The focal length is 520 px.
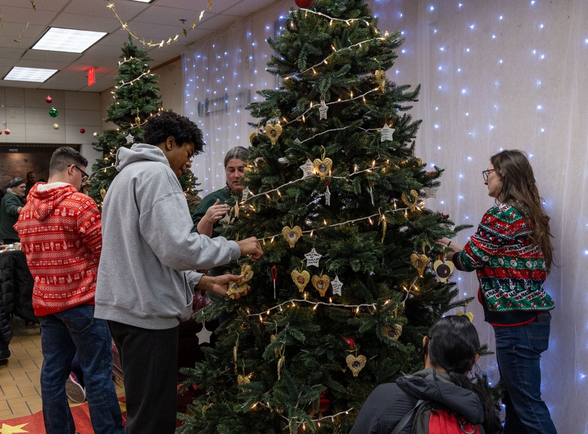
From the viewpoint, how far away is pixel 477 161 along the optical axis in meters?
3.24

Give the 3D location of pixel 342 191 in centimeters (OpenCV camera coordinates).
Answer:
(20, -11, 213)

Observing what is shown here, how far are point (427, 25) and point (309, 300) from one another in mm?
2361

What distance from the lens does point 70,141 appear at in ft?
36.9

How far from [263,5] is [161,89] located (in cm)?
338

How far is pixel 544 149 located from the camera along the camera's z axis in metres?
2.83

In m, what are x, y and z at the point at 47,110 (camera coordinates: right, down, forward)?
(-5.20, -2.25, 11.05)

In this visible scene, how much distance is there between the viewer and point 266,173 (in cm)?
225

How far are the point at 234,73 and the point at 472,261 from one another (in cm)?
431

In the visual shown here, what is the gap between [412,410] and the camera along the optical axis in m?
1.49

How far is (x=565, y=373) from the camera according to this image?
8.89 feet

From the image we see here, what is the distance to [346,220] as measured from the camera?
6.97ft

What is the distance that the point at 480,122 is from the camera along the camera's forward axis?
10.5 feet

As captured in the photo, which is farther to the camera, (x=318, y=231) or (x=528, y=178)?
(x=528, y=178)

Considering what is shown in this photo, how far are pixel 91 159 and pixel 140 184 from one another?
33.9ft

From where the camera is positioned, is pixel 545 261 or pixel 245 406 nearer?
pixel 245 406

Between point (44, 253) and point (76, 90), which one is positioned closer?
point (44, 253)

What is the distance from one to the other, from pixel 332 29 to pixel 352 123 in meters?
0.43

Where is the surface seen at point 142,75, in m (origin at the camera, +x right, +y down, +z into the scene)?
(-1.48, -1.39, 5.14)

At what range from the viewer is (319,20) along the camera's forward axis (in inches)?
88.0

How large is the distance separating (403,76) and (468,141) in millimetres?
820

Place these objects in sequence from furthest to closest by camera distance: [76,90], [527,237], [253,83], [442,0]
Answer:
1. [76,90]
2. [253,83]
3. [442,0]
4. [527,237]

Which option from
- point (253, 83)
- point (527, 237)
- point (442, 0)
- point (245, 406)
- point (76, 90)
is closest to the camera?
point (245, 406)
